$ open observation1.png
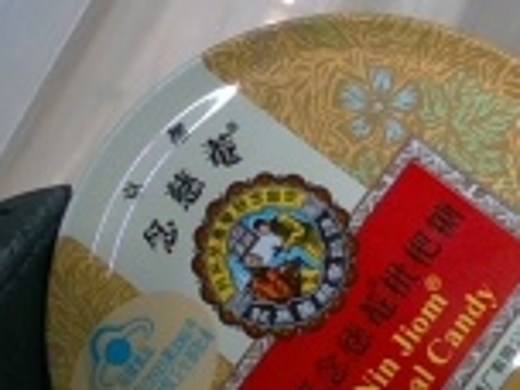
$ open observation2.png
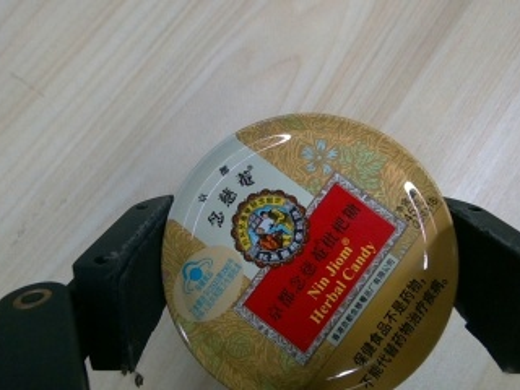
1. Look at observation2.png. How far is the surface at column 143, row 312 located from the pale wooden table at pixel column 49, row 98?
About 0.124 metres.
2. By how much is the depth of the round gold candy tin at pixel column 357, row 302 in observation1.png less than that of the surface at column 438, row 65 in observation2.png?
0.074 metres.
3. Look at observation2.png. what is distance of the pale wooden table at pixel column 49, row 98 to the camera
About 0.155 metres.
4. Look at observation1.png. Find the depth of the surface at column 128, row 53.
About 0.295 metres.
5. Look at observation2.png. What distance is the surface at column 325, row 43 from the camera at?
About 0.157 metres.
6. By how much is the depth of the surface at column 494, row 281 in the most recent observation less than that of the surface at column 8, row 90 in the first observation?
0.223 metres.
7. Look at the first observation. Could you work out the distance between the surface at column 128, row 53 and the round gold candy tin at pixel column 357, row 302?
About 0.235 metres.
